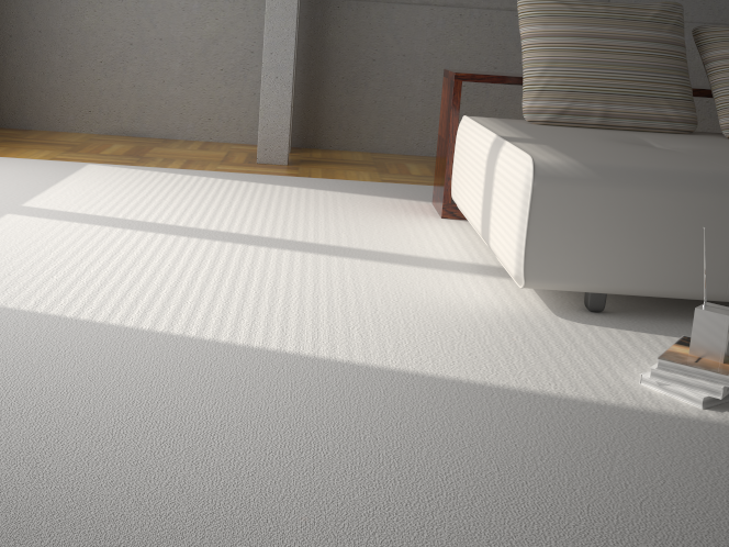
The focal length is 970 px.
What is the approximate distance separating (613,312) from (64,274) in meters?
1.88

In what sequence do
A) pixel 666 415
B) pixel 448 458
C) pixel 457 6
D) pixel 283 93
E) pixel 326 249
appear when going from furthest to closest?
pixel 457 6, pixel 283 93, pixel 326 249, pixel 666 415, pixel 448 458

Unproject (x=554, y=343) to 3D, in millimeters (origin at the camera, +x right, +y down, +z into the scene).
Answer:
(572, 207, 3007)

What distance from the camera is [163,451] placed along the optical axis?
2.05 meters

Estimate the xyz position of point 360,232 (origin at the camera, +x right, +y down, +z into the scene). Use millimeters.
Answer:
(-18, -185, 4344)

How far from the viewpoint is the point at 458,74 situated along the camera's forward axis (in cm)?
463

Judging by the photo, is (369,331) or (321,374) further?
(369,331)

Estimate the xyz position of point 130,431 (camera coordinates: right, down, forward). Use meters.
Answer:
(-0.51, 0.34, 2.13)

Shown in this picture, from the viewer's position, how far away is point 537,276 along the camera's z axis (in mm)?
3240

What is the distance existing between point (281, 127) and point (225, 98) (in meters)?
1.06

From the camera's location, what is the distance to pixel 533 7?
4.57 metres

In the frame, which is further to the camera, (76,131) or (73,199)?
(76,131)

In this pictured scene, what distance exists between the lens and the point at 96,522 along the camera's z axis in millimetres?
1751

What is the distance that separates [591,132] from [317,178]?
1963mm

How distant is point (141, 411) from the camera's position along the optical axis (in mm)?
2236

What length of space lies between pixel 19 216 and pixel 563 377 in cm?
250

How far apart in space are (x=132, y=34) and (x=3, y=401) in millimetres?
5087

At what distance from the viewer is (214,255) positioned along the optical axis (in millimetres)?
3717

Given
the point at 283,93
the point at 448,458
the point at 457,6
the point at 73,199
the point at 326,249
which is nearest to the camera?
the point at 448,458

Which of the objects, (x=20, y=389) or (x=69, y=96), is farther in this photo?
(x=69, y=96)

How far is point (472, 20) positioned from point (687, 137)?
9.68 feet

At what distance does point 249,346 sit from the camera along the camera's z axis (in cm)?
274

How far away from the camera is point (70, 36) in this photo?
679 cm
